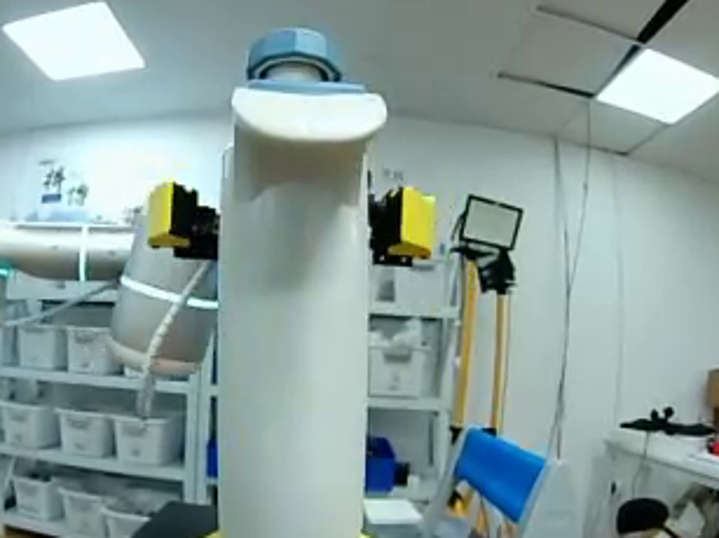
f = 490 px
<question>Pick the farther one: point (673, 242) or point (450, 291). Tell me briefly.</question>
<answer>Point (673, 242), by depth.</answer>
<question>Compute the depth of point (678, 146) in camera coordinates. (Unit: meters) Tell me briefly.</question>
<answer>2.83 m.</answer>
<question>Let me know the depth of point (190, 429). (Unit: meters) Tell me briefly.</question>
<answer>2.08 m from the camera.</answer>
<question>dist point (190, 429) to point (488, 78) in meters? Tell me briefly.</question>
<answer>About 2.37 m.</answer>
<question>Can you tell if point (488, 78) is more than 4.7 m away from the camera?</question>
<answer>no</answer>
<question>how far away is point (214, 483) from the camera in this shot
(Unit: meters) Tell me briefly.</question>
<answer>Close to 2.03 m.</answer>
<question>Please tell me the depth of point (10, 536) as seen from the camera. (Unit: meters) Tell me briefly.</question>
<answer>About 1.88 m.</answer>
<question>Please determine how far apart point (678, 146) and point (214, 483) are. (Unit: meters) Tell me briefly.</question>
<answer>About 3.53 m apart.</answer>
